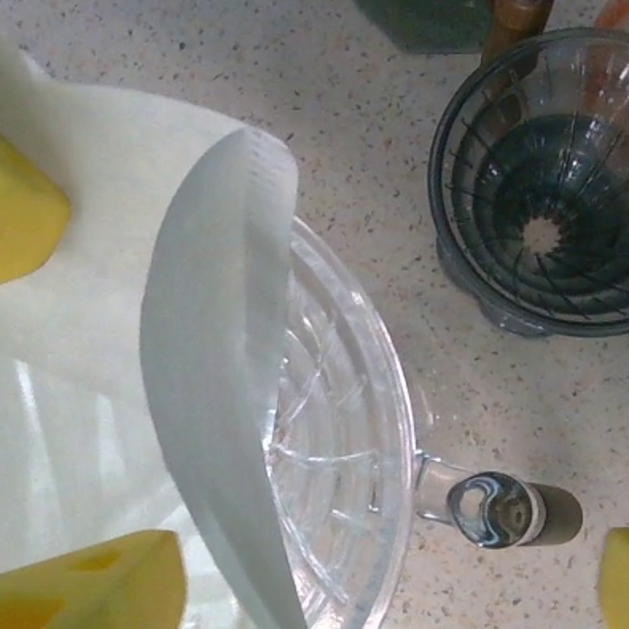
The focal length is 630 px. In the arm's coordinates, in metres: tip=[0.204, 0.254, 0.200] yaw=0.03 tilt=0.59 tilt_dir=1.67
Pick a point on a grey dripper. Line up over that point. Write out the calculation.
Grey dripper: pixel (586, 179)
Going straight down, the gripper lands at: (406, 459)
Offset right in the image ≈ 0.076 m
Offset up in the image ≈ 0.117 m
Image right, in the arm's axes = (cos(yaw), sin(yaw)) = (cos(0.03), sin(0.03)) = (1.000, 0.030)
Image up, in the arm's axes = (-sin(yaw), cos(yaw)) = (-0.030, 1.000)
Move = offset right · image right + offset up · image up = 0.076 · (1.000, 0.030) + 0.117 · (-0.030, 1.000) = (0.072, 0.119) m
Goal = tip + move = (0.204, 0.254) + (0.072, 0.119) = (0.276, 0.373) m
Distance to move = √(0.072² + 0.119²) = 0.139 m
Already lined up (within 0.02 m)? 0.139 ≥ 0.02, so no
